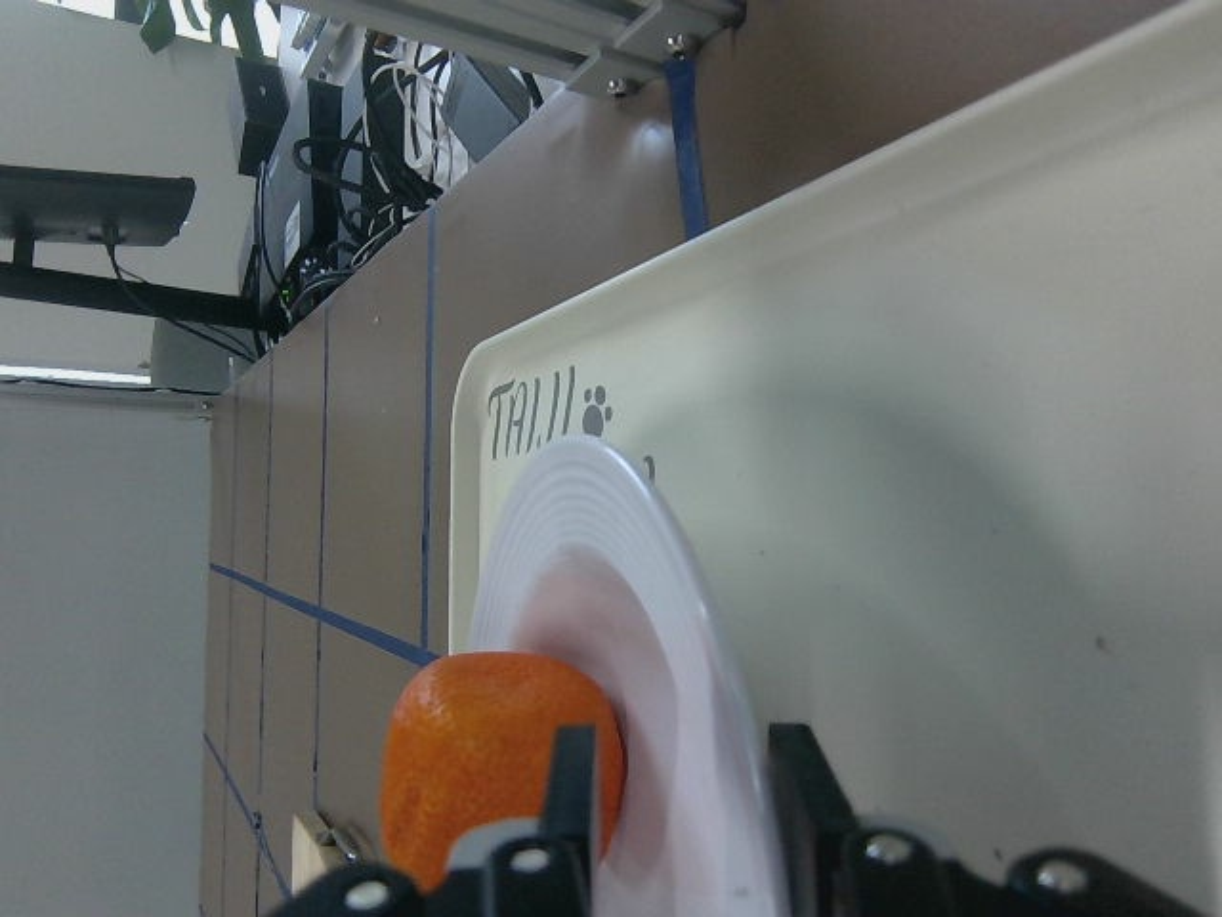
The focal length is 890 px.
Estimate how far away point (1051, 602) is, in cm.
16.0
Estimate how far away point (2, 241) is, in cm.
104.5
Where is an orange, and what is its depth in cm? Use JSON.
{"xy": [487, 765], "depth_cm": 20.6}
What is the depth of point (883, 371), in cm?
19.7
